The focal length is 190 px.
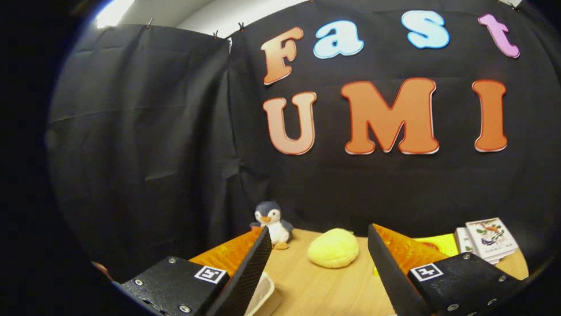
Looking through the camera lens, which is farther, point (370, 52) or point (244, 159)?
point (244, 159)

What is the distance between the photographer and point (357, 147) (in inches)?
27.38

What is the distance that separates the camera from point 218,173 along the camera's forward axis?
106.8 cm

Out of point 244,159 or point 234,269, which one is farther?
point 244,159

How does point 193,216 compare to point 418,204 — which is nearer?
point 418,204

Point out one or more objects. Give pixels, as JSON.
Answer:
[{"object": "box", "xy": [258, 299]}]

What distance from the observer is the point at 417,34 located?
433mm

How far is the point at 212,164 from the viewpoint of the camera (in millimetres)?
1060

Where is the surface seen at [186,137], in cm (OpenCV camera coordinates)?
(-51.9, -11.8, 94.1)

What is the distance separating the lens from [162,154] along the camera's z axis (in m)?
0.83

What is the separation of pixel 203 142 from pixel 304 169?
1.978 feet

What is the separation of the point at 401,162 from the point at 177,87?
1.18m

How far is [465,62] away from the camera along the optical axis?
34.3cm

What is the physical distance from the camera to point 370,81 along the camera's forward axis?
611 millimetres

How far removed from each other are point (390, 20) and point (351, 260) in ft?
3.47

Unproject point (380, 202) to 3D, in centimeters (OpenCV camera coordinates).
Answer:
(39.3, 21.5, 66.9)

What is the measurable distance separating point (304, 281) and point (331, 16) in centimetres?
122.8

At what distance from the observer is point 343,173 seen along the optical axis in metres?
0.76
